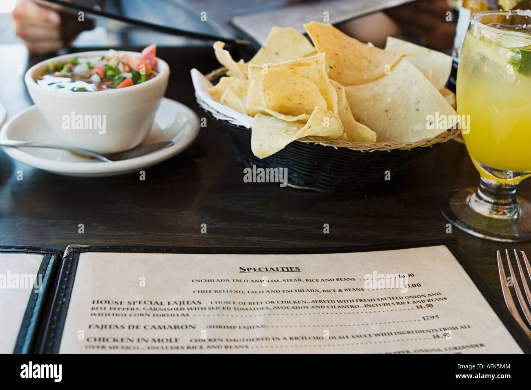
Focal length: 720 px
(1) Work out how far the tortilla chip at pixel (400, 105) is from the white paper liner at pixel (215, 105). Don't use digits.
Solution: six inches
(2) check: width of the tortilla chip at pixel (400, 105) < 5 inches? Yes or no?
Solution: yes
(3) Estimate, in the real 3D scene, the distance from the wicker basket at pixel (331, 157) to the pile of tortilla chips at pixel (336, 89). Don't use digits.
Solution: two inches
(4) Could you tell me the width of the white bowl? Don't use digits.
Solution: four inches
